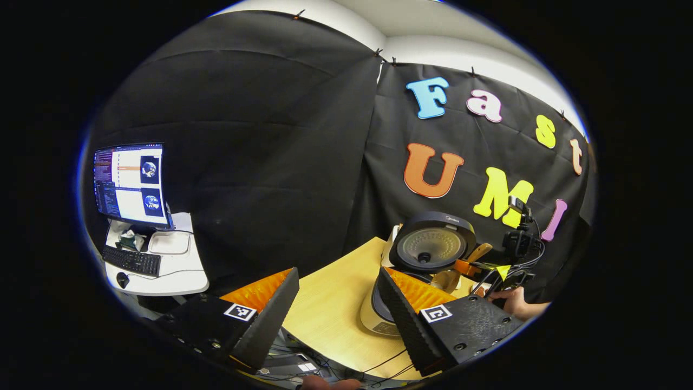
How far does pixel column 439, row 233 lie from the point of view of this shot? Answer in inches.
Roughly 14.4 in
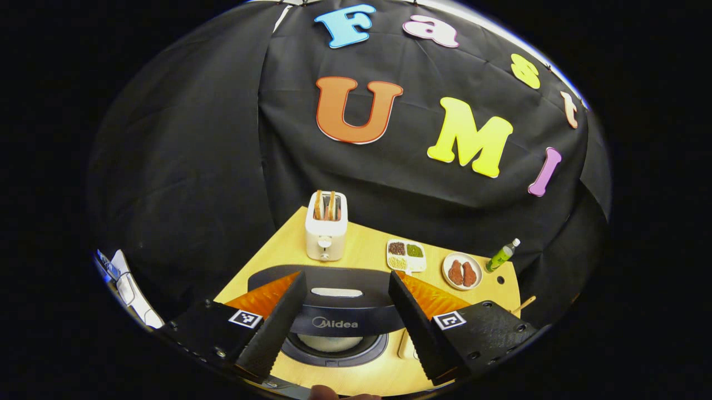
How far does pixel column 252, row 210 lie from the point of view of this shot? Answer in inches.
Roughly 30.5 in
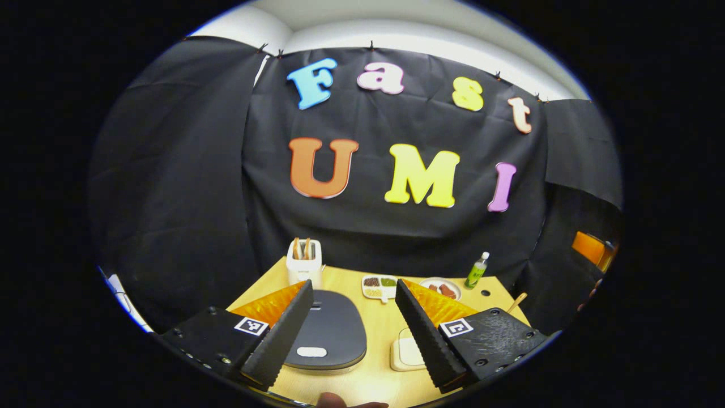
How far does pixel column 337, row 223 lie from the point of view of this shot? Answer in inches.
Roughly 32.3 in
